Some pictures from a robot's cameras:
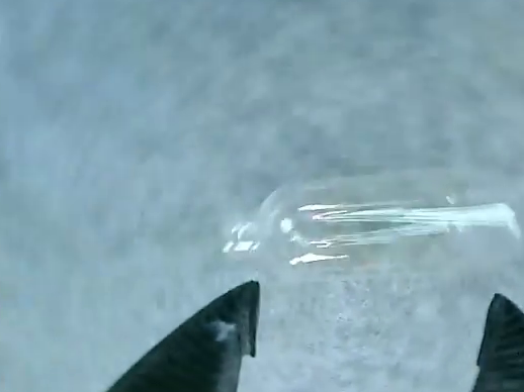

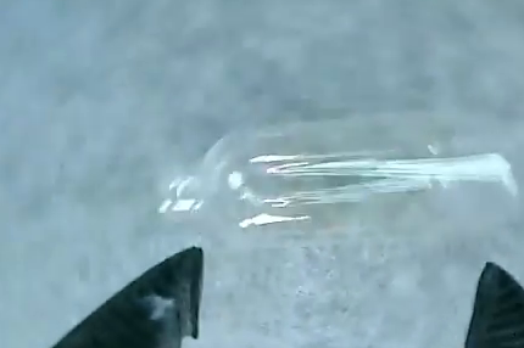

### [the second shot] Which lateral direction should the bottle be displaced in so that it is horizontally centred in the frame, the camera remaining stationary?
left

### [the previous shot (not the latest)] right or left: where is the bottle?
right

